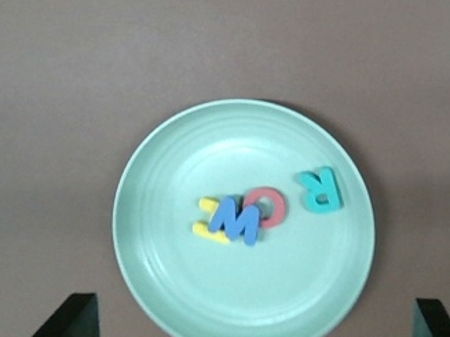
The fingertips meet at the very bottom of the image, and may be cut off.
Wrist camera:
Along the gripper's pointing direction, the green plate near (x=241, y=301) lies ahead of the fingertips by 25 centimeters.
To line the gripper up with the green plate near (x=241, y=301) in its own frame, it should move 3 centimeters to the left and 10 centimeters down.
